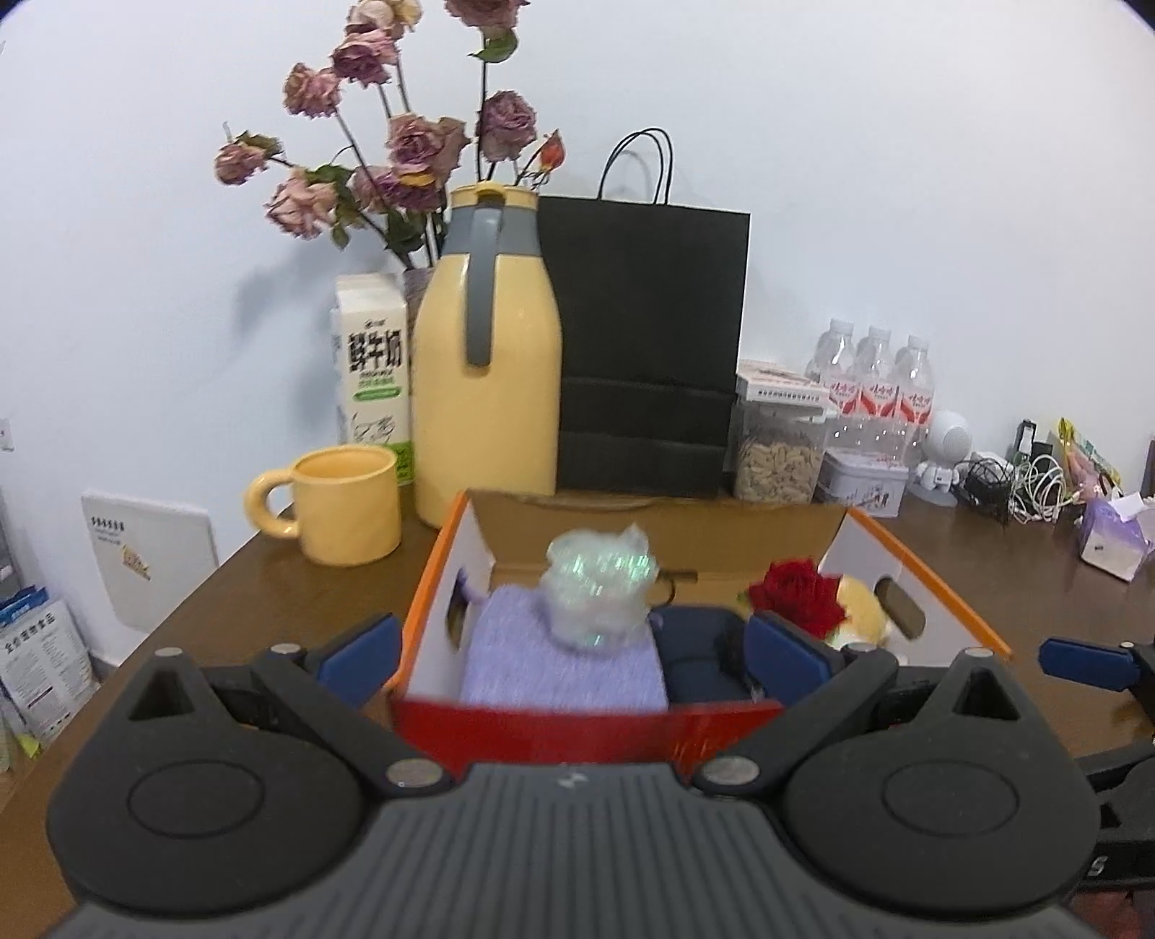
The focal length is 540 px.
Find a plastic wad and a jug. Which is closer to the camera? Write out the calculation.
Plastic wad: pixel (600, 586), depth ≈ 25.4 cm
Jug: pixel (488, 360), depth ≈ 42.1 cm
Comparison: 25.4 < 42.1
Closer to the camera: plastic wad
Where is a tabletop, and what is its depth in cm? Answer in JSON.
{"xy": [217, 578], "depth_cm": 37.6}
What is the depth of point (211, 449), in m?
0.760
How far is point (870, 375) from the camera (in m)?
0.636
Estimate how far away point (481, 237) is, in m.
0.369
